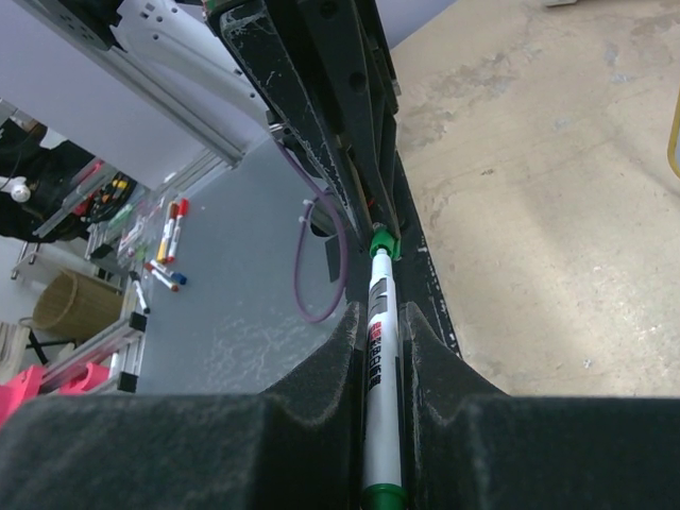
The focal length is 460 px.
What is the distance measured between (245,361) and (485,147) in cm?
39.0

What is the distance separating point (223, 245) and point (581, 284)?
21.74 inches

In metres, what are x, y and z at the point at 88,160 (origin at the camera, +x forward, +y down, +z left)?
(1.609, -0.309, 0.820)

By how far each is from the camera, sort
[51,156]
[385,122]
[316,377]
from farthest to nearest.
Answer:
[51,156] → [385,122] → [316,377]

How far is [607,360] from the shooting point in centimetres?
33.1

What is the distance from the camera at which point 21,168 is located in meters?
1.638

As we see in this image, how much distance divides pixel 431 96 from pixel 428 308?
0.311 metres

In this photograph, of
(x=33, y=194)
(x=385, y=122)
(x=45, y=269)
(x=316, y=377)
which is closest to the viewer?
(x=316, y=377)

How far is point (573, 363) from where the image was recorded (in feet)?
1.134

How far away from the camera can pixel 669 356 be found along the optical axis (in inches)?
12.00

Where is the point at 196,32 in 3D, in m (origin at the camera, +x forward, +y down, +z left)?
(0.488, -0.227, 0.145)

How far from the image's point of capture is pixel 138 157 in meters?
1.079

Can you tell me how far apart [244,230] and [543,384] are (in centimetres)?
51.6

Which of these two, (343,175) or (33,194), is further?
(33,194)

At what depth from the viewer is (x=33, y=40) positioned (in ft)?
2.713

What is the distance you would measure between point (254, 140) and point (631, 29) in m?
0.610

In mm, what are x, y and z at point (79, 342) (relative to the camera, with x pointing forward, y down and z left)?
(2608, 470, 1386)

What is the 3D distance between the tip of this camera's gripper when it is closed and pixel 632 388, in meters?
0.267

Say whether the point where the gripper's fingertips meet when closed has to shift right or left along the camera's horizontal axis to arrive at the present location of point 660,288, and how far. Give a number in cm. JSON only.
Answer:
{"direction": "right", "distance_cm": 23.2}

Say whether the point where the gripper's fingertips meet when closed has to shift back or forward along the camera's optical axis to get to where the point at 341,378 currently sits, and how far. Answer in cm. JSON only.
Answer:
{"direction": "back", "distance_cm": 5.2}

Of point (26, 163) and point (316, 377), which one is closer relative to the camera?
point (316, 377)

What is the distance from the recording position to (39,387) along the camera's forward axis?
0.901 meters

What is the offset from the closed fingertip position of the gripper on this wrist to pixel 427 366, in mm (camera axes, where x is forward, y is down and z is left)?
(-44, -3, -6)

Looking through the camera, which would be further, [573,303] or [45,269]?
[45,269]

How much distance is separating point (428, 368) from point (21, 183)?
1794mm

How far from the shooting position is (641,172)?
37.9 cm

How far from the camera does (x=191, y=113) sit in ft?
2.647
